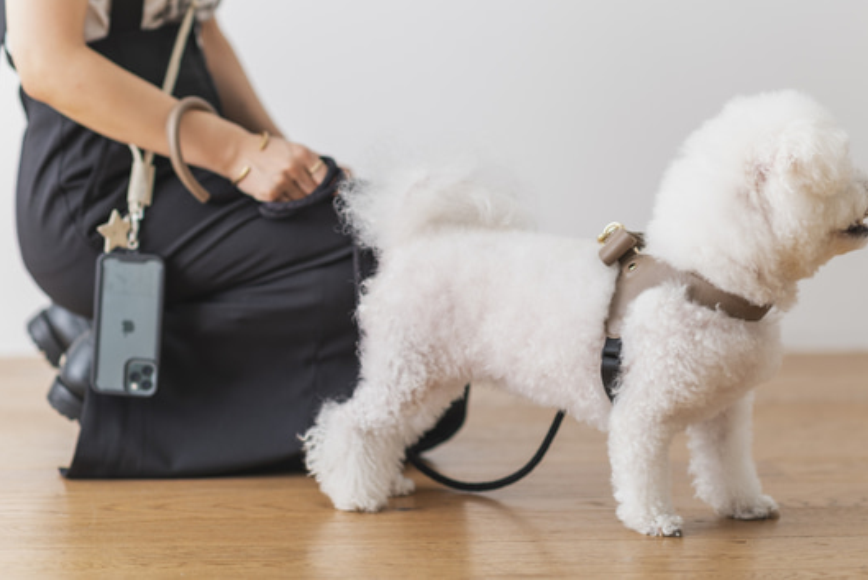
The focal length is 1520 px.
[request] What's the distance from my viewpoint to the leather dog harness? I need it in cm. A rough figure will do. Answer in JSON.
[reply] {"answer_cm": 140}
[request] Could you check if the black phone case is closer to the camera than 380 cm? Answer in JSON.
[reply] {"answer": true}
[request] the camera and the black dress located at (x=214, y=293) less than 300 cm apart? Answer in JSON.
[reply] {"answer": true}
